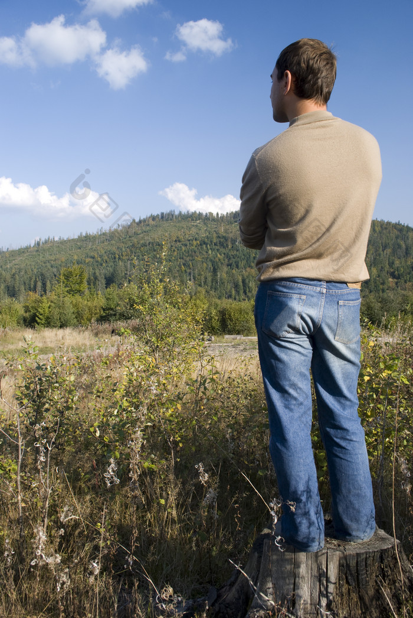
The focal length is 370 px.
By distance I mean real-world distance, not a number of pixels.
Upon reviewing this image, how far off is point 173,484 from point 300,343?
5.43 ft

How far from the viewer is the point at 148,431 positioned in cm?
299

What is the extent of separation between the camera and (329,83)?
1602 mm

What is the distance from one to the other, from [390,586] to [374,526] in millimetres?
219

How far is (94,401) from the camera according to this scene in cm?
411

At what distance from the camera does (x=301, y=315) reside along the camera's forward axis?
1.51m

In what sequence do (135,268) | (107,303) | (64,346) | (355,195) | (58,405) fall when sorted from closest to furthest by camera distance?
(355,195), (58,405), (64,346), (135,268), (107,303)

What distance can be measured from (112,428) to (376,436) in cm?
194

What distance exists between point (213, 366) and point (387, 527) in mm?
1781

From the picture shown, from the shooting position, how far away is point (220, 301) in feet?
143

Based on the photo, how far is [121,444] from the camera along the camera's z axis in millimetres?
2783

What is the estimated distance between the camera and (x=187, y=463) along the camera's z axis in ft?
9.88

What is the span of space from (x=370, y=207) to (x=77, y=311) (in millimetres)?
38850

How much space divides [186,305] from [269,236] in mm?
6479

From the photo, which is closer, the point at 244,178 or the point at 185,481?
the point at 244,178

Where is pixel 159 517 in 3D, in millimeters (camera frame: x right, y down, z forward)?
(-307, 1345, 2381)

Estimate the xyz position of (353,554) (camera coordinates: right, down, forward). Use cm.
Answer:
(61, 102, 153)

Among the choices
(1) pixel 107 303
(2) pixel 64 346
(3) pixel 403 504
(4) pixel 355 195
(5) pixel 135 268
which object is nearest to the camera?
(4) pixel 355 195

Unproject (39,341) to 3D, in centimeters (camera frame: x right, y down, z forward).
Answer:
(-955, 187, 2103)

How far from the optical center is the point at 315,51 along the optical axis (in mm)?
1526

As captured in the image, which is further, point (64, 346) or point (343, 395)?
point (64, 346)

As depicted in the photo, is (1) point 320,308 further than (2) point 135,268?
No

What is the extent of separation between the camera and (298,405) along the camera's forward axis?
5.11 feet
